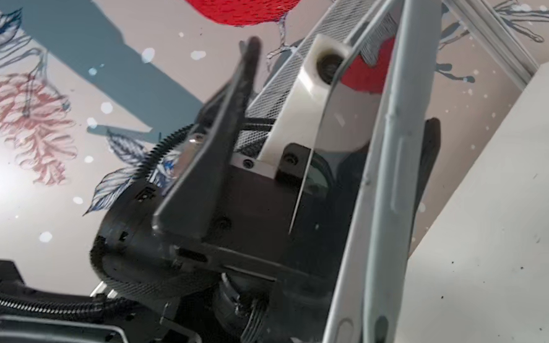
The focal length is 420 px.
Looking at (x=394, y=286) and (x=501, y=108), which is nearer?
(x=394, y=286)

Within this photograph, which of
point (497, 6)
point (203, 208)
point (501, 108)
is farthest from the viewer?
point (501, 108)

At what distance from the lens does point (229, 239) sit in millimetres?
193

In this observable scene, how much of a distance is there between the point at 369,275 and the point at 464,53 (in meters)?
0.829

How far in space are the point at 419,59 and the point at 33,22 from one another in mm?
786

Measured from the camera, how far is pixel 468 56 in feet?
2.596

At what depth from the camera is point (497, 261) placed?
473mm

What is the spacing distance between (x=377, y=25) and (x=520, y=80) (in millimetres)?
821

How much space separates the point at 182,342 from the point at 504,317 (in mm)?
328

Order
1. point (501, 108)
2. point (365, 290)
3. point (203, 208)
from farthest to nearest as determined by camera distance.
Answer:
point (501, 108) → point (203, 208) → point (365, 290)

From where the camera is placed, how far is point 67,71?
766 mm

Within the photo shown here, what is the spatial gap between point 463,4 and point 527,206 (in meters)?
0.450

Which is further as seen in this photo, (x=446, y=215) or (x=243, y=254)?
(x=446, y=215)

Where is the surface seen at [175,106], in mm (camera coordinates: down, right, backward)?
(-98, -152, -771)

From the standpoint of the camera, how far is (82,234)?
761 millimetres

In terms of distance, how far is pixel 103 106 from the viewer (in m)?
0.767

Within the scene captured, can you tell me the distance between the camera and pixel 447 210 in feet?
2.261

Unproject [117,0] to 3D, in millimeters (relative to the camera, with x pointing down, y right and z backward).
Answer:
(-252, -233, -771)

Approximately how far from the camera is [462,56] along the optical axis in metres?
0.792

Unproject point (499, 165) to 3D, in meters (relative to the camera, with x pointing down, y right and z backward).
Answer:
(-0.011, 0.374, -0.631)

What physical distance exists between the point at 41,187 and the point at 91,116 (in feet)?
0.413

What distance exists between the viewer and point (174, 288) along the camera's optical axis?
10.53 inches
